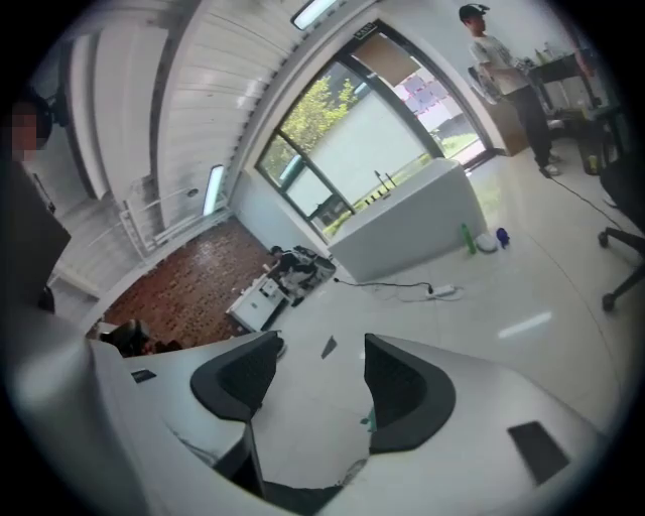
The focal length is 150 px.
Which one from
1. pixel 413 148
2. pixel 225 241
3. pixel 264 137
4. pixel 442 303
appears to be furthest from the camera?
pixel 225 241

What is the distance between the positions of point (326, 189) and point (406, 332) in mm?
4062

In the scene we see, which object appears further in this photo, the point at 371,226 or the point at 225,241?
the point at 225,241

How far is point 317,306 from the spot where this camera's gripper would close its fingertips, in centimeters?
328.4

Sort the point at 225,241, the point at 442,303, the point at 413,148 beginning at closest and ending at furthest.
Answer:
1. the point at 442,303
2. the point at 413,148
3. the point at 225,241

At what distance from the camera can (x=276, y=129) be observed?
3546mm

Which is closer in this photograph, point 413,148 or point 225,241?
point 413,148

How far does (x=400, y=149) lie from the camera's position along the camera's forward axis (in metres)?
2.915

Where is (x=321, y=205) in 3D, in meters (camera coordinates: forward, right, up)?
(4.574, 0.074, 1.683)

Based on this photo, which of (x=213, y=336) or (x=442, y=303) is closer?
(x=442, y=303)

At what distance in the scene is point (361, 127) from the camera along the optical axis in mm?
2932

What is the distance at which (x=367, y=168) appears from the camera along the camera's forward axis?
3.490 m

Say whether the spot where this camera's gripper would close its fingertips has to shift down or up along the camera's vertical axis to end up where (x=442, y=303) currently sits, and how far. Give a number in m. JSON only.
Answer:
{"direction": "down", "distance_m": 0.381}

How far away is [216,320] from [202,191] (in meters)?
4.086

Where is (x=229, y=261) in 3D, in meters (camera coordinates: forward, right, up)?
(4.917, -3.182, -0.081)

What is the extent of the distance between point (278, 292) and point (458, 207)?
4959mm

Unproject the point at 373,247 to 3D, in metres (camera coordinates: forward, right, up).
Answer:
(2.123, 0.776, 0.170)

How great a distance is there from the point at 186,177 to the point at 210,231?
224.4 cm

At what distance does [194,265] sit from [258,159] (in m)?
4.051

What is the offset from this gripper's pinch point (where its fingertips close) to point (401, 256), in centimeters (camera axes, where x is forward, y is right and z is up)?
(189.1, 116.4, 9.2)

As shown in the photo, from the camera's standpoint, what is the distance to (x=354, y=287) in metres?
2.758

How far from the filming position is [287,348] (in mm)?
2724

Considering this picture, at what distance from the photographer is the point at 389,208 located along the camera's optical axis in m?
1.698

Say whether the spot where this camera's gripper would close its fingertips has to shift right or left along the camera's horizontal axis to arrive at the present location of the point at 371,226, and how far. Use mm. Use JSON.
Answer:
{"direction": "right", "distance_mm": 692}

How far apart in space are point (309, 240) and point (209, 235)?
3666mm

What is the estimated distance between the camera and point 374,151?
3.172 m

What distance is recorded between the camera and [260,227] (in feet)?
18.128
